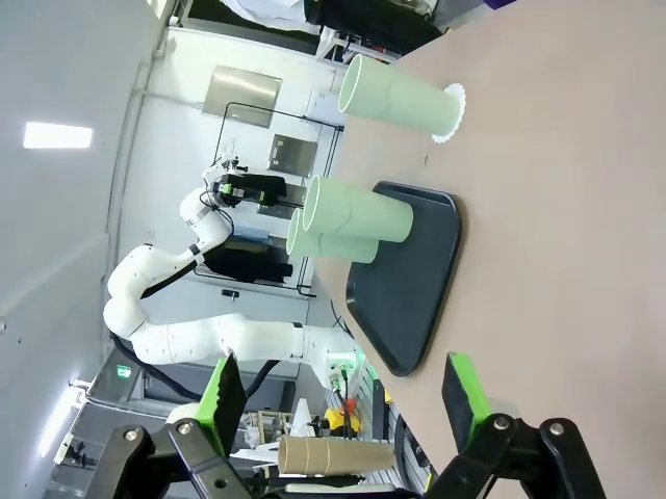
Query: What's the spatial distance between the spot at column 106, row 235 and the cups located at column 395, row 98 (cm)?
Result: Roughly 399.3 centimetres.
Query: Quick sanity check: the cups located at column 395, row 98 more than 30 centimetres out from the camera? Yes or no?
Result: Yes.
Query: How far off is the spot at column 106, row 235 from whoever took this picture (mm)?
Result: Roughly 3530 millimetres.
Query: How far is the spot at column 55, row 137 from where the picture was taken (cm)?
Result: Roughly 211.2 centimetres.
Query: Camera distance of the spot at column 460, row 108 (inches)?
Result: Roughly 19.2 inches.
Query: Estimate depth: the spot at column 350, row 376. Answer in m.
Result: Roughly 1.020 metres.
